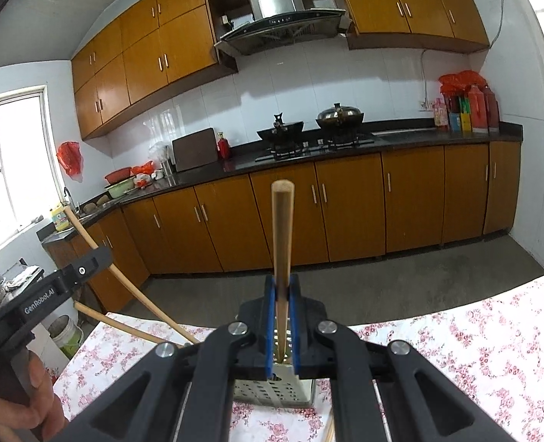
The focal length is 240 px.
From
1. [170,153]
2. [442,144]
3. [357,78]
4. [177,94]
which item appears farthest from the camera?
[170,153]

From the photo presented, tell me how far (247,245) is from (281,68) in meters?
1.327

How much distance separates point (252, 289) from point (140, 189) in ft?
4.046

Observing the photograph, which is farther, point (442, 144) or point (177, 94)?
point (177, 94)

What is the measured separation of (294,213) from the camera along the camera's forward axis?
137.4 cm

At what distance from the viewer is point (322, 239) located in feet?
4.634

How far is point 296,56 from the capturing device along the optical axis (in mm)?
1452

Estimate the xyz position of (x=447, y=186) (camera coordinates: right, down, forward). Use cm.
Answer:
(104.6, -21.3, 111.0)

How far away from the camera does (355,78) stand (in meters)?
1.436

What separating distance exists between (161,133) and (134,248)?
3.438 feet

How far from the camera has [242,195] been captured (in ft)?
4.535

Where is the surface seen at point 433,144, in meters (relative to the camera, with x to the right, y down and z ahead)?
(0.900, -0.437, 1.043)

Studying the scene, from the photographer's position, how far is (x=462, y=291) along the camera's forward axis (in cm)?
93.6

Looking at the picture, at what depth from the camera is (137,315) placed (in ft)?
4.727

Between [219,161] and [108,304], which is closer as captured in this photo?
[108,304]

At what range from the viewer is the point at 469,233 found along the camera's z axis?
1185 millimetres

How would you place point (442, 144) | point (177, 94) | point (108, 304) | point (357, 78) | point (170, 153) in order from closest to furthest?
1. point (442, 144)
2. point (108, 304)
3. point (357, 78)
4. point (177, 94)
5. point (170, 153)

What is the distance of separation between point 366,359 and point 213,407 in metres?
0.047

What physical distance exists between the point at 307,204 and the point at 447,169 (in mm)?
885

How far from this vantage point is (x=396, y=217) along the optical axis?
126.6 cm

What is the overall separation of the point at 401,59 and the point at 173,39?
1.682 m

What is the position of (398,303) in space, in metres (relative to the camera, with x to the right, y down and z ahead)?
(0.662, 0.436, 1.060)

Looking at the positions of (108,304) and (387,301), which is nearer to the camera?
(387,301)
